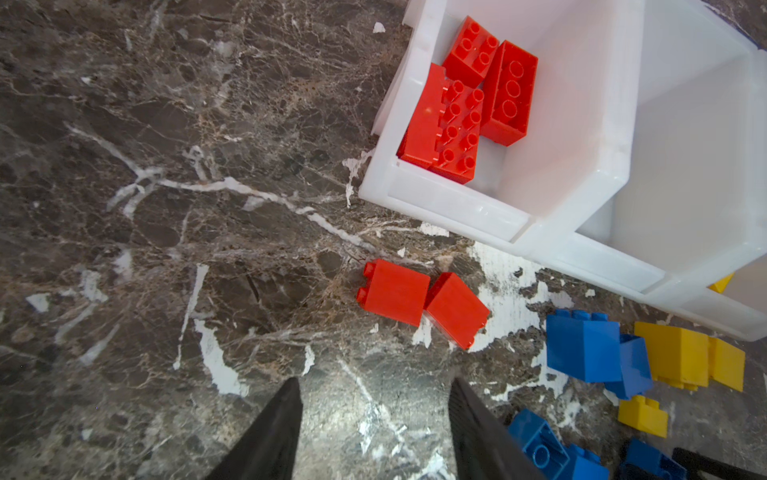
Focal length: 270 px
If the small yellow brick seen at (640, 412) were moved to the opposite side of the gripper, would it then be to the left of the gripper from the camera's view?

yes

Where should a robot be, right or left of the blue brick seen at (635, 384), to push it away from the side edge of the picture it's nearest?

right

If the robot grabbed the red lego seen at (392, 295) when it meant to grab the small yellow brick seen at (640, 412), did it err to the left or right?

left

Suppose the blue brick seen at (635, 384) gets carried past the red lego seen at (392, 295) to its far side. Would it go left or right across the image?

left

